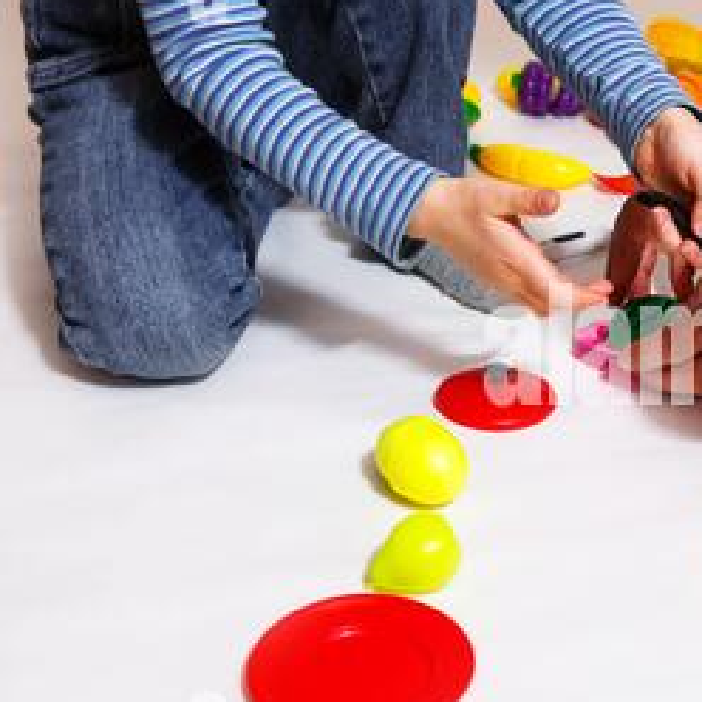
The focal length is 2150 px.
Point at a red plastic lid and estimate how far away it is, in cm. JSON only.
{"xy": [358, 669], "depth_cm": 107.9}
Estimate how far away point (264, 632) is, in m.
1.109
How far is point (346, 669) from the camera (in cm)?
107.8
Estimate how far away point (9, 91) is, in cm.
172.2
